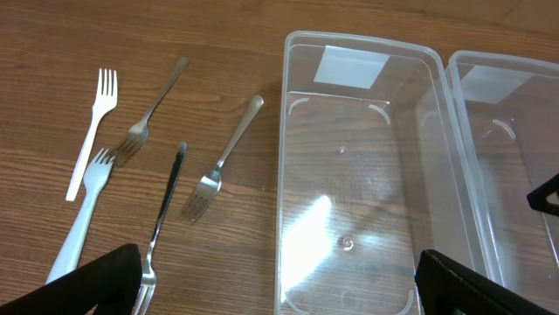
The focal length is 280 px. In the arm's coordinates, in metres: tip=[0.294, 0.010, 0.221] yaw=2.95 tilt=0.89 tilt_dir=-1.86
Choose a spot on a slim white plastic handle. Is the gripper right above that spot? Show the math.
Slim white plastic handle: pixel (88, 143)
Going straight down, the gripper lands at: (251, 277)
Error right in the picture ≈ -0.204 m
Error up in the picture ≈ 0.146 m
Picture right, in the arm's axes = (cos(yaw), sin(yaw)) = (cos(2.95), sin(2.95)) = (-0.982, 0.190)
Picture up, in the arm's axes = (-sin(yaw), cos(yaw)) = (-0.190, -0.982)
Move = error right · picture right + error up · picture up = -0.204 · (-0.982, 0.190) + 0.146 · (-0.190, -0.982) = (0.173, -0.182) m
Goal = tip + move = (0.294, 0.010) + (0.173, -0.182) = (0.467, -0.172) m
Length of the move = √(0.173² + (-0.182)²) = 0.251 m
Lined up (within 0.02 m)? 0.251 ≥ 0.02, so no
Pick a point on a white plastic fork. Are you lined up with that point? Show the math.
White plastic fork: pixel (107, 84)
Going straight down, the gripper lands at: (251, 277)
Error right in the picture ≈ -0.204 m
Error up in the picture ≈ 0.233 m
Picture right, in the arm's axes = (cos(yaw), sin(yaw)) = (cos(2.95), sin(2.95)) = (-0.982, 0.190)
Picture up, in the arm's axes = (-sin(yaw), cos(yaw)) = (-0.190, -0.982)
Move = error right · picture right + error up · picture up = -0.204 · (-0.982, 0.190) + 0.233 · (-0.190, -0.982) = (0.156, -0.268) m
Goal = tip + move = (0.294, 0.010) + (0.156, -0.268) = (0.450, -0.258) m
Length of the move = √(0.156² + (-0.268)²) = 0.310 m
Lined up (within 0.02 m)? 0.310 ≥ 0.02, so no
